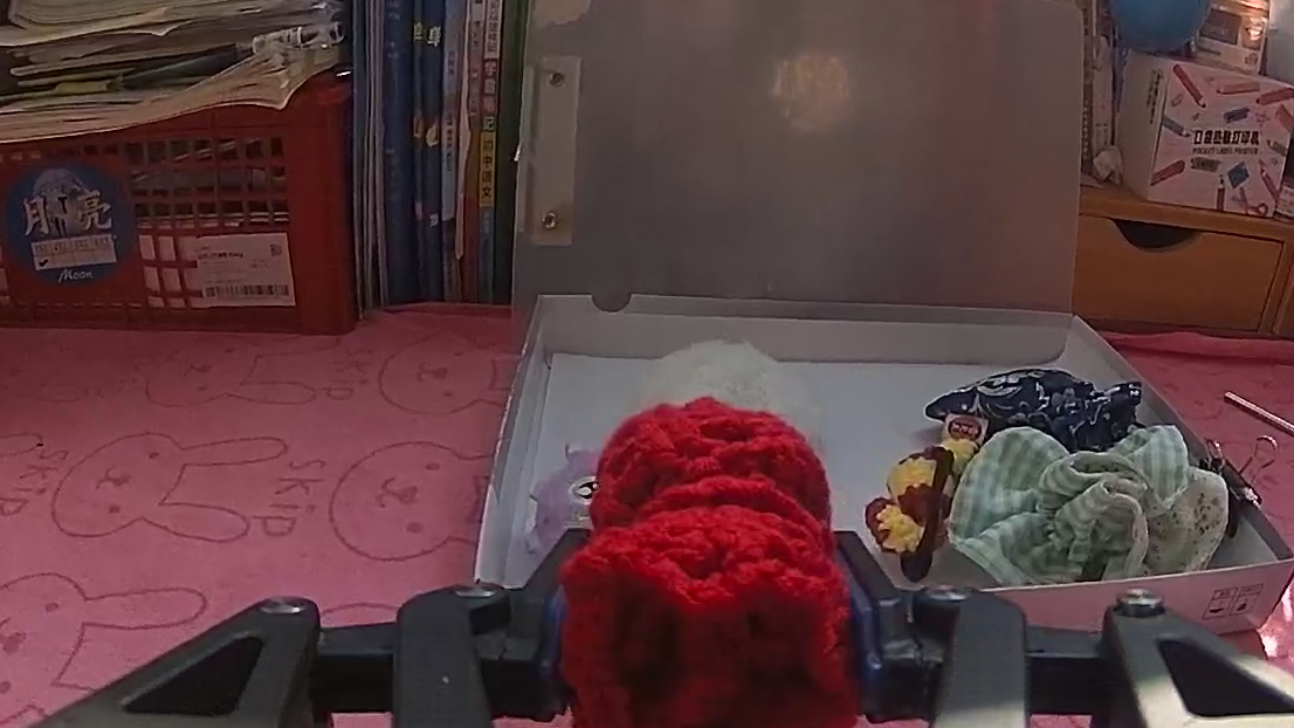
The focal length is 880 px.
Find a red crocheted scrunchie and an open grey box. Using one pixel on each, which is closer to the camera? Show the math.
Red crocheted scrunchie: at (703, 608), depth ≈ 10.5 cm
Open grey box: at (1241, 602), depth ≈ 27.7 cm
Depths: 10.5 < 27.7
Closer: red crocheted scrunchie
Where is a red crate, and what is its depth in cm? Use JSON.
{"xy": [118, 221], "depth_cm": 41.8}
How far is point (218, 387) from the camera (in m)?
0.39
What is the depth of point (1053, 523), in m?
0.30
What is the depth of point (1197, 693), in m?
0.08
